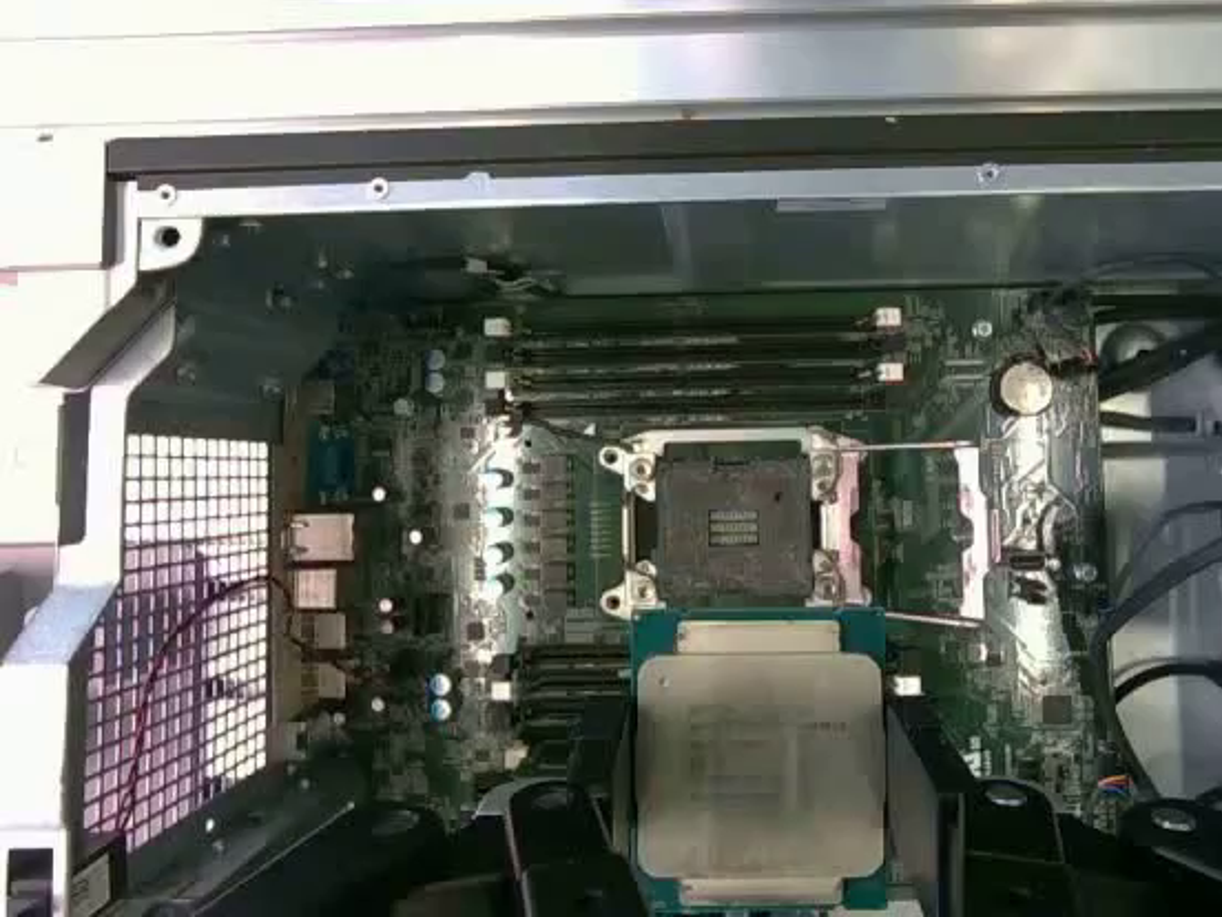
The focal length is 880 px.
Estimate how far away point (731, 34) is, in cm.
37.7
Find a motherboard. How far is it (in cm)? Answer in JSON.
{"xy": [554, 464], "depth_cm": 34.1}
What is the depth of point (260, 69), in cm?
36.2
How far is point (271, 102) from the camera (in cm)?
35.8
